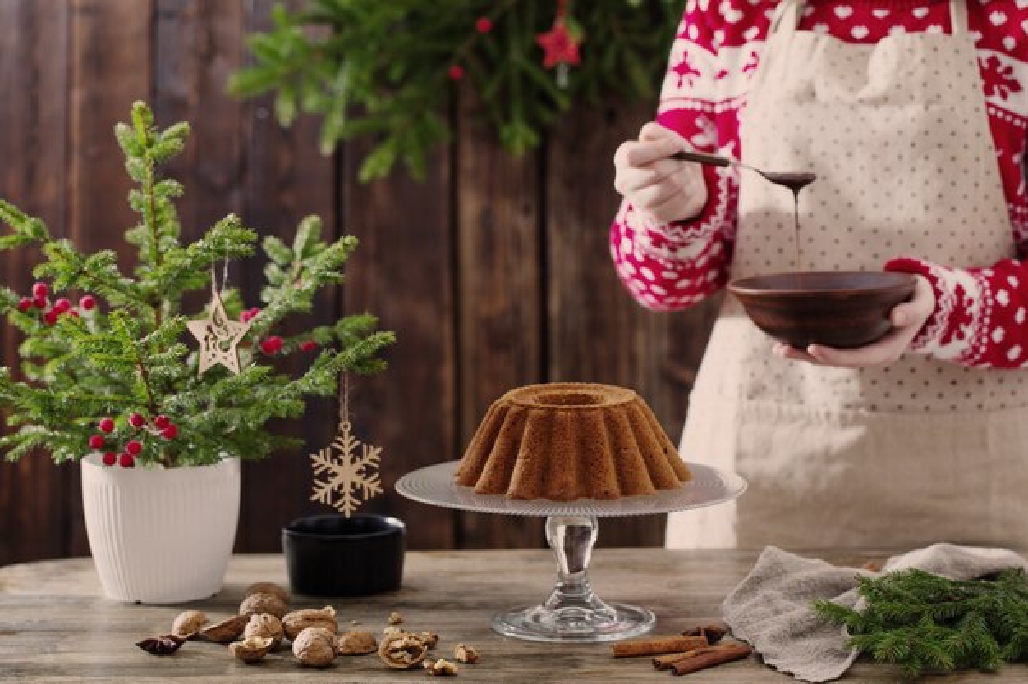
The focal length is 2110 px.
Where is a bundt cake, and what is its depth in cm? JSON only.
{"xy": [570, 445], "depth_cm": 182.7}
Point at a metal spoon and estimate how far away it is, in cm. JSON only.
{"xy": [767, 174], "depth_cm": 209.5}
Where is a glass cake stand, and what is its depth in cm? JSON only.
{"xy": [570, 547], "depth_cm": 183.4}
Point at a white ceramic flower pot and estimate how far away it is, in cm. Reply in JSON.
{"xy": [161, 528], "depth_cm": 189.2}
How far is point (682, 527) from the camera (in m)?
2.424
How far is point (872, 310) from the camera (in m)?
1.942
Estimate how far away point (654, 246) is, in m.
2.249
